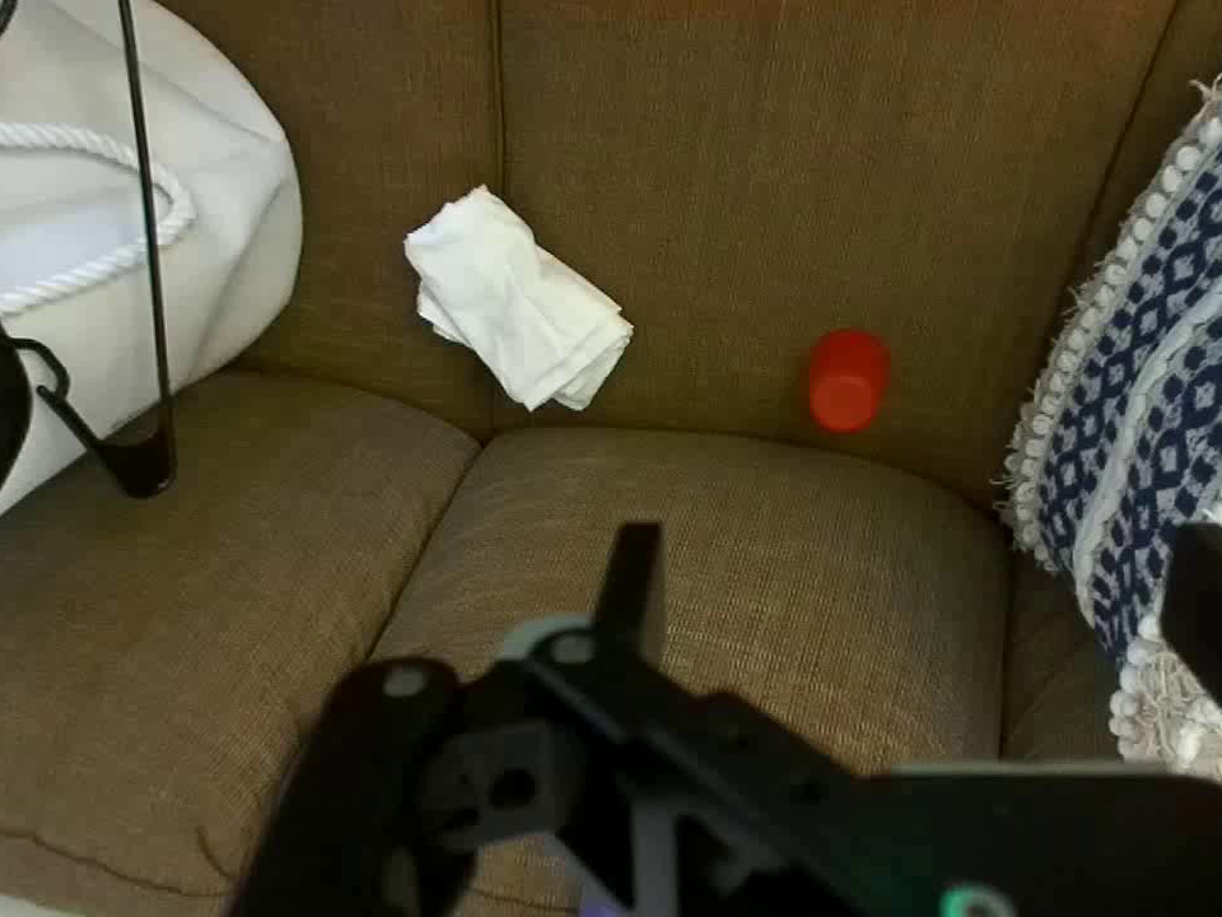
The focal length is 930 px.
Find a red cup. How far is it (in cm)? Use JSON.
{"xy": [849, 364], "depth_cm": 79.3}
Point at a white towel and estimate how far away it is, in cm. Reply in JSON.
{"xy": [504, 301], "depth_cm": 84.0}
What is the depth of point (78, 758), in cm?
65.9
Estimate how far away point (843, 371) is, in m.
0.785
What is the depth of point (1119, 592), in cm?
61.0
